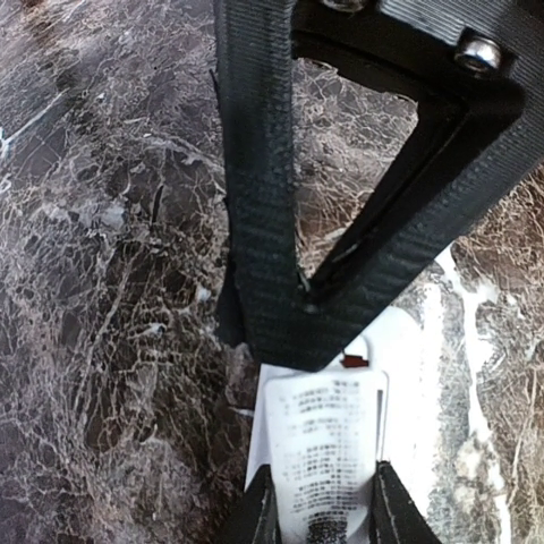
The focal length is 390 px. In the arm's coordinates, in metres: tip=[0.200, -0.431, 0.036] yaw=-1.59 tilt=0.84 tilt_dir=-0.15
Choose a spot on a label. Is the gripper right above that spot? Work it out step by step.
Label: at (324, 453)
Spot straight below the gripper: (326, 480)
Error right in the image: about -0.002 m
Error up in the image: about 0.008 m
Image right, in the arm's axes = (cos(yaw), sin(yaw)) = (cos(-1.59), sin(-1.59)) = (-0.019, -1.000)
Image up, in the arm's axes = (-sin(yaw), cos(yaw)) = (1.000, -0.019)
Move = error right * image right + error up * image up = -0.002 * (-0.019, -1.000) + 0.008 * (1.000, -0.019) = (0.008, 0.002) m
Goal = tip + move = (0.200, -0.431) + (0.008, 0.002) = (0.208, -0.429) m
Distance to move = sqrt(0.008^2 + 0.002^2) = 0.008 m
Lined up (within 0.02 m)? 0.008 < 0.02, so yes
